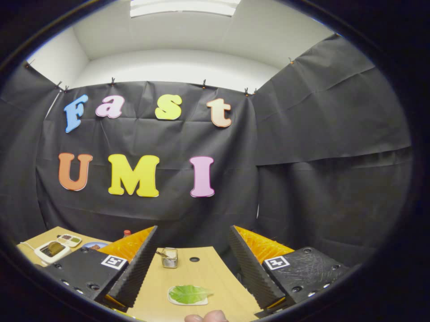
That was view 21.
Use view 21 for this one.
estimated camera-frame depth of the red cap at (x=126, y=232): 0.486 m
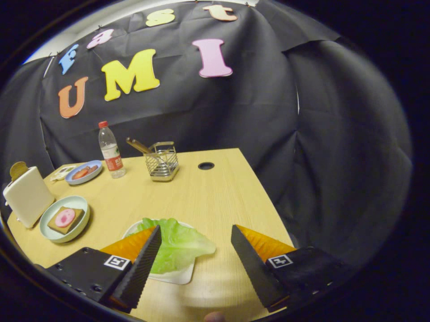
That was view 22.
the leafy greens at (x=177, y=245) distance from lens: 0.175 m
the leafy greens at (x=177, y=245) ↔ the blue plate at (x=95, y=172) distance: 0.522 m
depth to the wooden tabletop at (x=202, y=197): 0.346 m
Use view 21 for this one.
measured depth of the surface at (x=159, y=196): 0.862 m
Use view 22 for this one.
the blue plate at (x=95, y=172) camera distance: 0.442 m
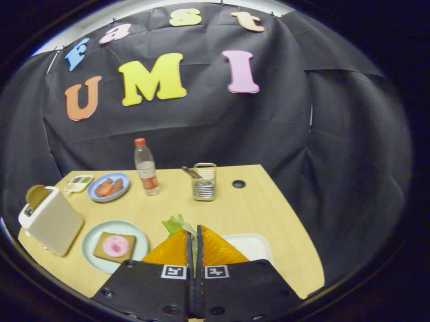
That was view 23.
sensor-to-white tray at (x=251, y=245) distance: 0.286 m
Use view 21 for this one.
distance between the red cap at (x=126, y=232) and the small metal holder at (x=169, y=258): 0.263 m
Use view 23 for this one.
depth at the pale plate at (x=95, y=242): 0.228 m
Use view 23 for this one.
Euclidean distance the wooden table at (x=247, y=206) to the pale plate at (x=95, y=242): 0.499 m
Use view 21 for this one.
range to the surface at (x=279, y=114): 0.819 m
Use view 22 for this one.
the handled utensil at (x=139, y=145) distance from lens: 0.347 m
